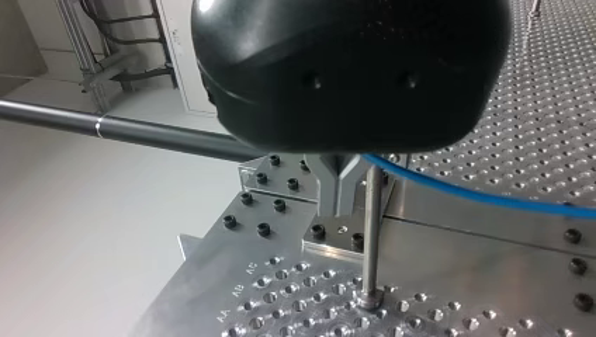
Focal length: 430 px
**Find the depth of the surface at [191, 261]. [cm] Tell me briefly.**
Approximately 30.5 centimetres.

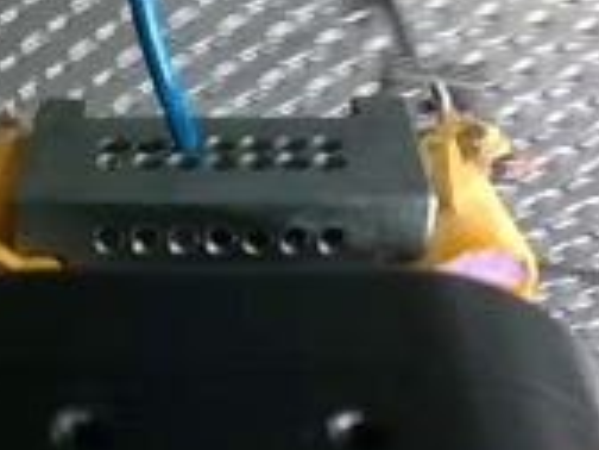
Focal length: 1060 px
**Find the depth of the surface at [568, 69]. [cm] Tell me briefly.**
Approximately 46.0 centimetres.

